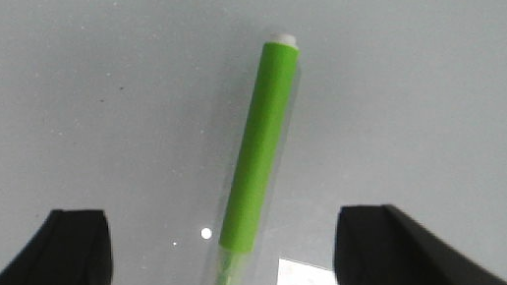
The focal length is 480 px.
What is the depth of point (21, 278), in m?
0.085
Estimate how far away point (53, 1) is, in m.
0.230
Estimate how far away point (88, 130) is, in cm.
22.7
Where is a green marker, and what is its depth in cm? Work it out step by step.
Position in the image: (277, 66)
Opposite edges: (234, 177), (267, 184)
Size in the image = √((267 − 234)² + (184 − 177)²) = 34 px
Physical size ≈ 1.5 cm
Distance = focal length × physical size ÷ size in the image = 480 × 1.5 ÷ 34 = 21.2 cm
